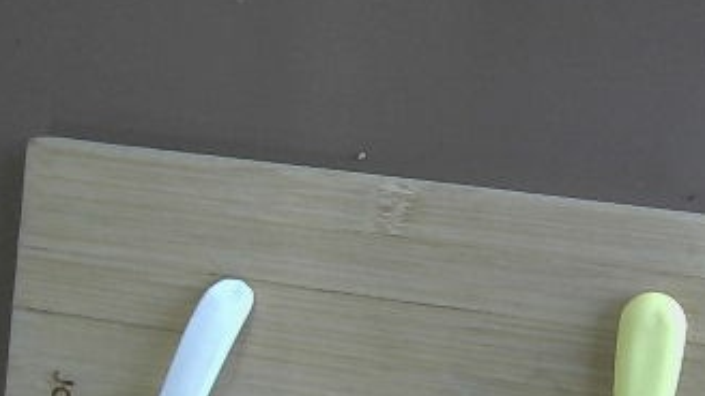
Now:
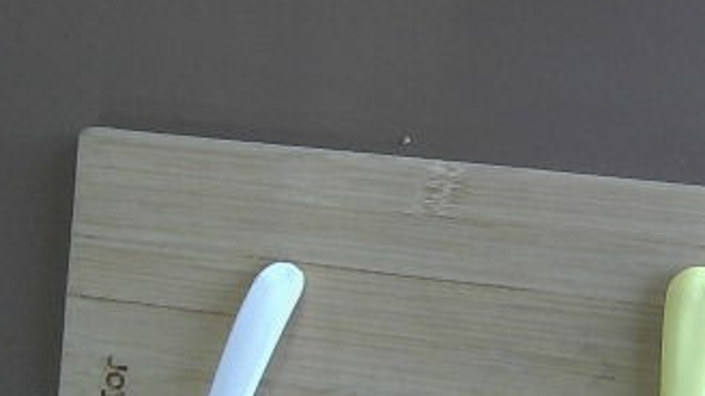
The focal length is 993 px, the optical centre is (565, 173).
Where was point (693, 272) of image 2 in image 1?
[647, 297]
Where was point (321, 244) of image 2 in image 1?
[270, 261]
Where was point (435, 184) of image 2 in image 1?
[388, 201]
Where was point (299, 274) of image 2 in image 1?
[249, 291]
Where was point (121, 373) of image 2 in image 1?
[67, 388]
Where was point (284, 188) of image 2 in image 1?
[235, 203]
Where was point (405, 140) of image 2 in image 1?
[360, 156]
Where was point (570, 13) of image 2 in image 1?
[529, 30]
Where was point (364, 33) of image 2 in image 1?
[320, 45]
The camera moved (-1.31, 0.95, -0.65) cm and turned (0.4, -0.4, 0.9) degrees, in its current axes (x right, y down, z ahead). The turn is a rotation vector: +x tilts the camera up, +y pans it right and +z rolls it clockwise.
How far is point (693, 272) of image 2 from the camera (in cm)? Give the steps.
In image 1: (647, 297)
Lens distortion: small
With the camera's turn undone = (647, 297) rotated by (-0.4, 0.4, -0.9) degrees = (656, 303)
Disparity in x = 656 - 693 = -37 px
Pixels from centre = 656 - 565 = 91 px
Depth = (focal length * move right - pixels from centre * move ahead) / disparity = (993 * (-1.31) - 91 * (-0.65)) / (-37) = (-1300.83 - (-59.15)) / (-37) = -1241.68 / (-37) = 33.6 cm
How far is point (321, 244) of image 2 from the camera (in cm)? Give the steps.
In image 1: (270, 261)
Lens distortion: small
With the camera's turn undone = (270, 261) rotated by (-0.4, 0.4, -0.9) degrees = (279, 272)
Disparity in x = 279 - 321 = -42 px
Pixels from centre = 279 - 565 = -286 px
Depth = (focal length * move right - pixels from centre * move ahead) / disparity = (993 * (-1.31) - (-286) * (-0.65)) / (-42) = (-1300.83 - 185.9) / (-42) = -1486.73 / (-42) = 35.4 cm
